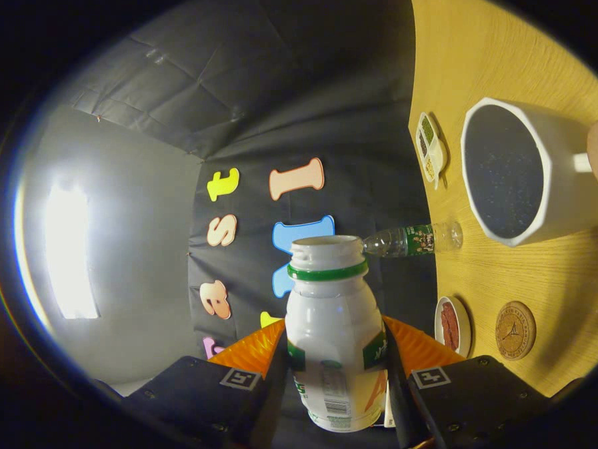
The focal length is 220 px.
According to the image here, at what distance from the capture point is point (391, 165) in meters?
0.792

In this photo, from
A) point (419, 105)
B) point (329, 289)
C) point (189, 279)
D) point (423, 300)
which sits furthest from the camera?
point (189, 279)

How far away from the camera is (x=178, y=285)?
4.012 feet

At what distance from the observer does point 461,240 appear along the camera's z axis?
30.7 cm

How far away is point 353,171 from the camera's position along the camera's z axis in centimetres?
86.1

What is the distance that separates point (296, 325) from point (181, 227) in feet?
4.680

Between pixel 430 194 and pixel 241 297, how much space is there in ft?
3.034

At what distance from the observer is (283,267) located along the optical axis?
0.895 m

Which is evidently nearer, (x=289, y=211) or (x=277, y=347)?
(x=277, y=347)

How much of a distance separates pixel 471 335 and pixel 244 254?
95.2 cm

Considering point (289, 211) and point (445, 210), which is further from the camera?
point (289, 211)

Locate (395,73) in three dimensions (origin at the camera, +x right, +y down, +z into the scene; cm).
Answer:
(31.5, -65.4, 56.3)

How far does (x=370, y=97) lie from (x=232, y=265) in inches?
42.12

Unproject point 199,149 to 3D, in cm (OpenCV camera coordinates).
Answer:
(-59.5, -49.0, 110.1)

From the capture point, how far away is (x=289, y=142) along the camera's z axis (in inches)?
38.59

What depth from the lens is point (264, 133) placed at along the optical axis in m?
0.999

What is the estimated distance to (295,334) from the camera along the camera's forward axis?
0.095m
